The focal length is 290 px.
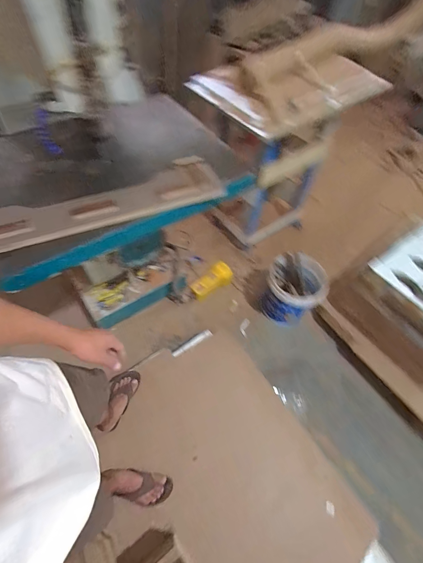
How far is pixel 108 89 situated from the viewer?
2.290 ft

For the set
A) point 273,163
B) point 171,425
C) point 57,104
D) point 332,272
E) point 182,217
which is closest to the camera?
point 57,104

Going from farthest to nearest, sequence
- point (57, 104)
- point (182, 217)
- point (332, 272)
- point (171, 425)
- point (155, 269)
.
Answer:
point (332, 272)
point (155, 269)
point (171, 425)
point (182, 217)
point (57, 104)

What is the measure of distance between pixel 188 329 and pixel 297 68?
4.399 ft

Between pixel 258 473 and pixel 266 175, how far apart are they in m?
1.340

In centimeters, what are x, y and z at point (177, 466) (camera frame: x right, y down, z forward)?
(-14.0, 76.5, 119.3)

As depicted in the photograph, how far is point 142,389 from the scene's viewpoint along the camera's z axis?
135.8cm

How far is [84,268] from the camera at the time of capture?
1.423 metres

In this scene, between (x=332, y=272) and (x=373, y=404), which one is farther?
(x=332, y=272)

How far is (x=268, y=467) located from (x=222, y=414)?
268 mm

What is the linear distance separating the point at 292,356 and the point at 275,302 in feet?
0.959

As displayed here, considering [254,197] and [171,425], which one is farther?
[254,197]

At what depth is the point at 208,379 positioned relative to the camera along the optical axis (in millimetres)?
1352

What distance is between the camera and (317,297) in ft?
4.599

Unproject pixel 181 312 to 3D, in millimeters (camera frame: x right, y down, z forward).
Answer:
(-169, 177, 1659)

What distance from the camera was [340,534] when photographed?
42.73 inches

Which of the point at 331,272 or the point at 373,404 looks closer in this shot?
the point at 373,404

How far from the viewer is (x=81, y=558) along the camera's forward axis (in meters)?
0.829

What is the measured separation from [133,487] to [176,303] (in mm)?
872

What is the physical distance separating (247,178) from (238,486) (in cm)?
114.9

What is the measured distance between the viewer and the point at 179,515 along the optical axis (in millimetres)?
1086

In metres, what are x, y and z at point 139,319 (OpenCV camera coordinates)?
(-0.402, 0.209, 1.608)

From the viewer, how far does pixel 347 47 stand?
4.865 ft
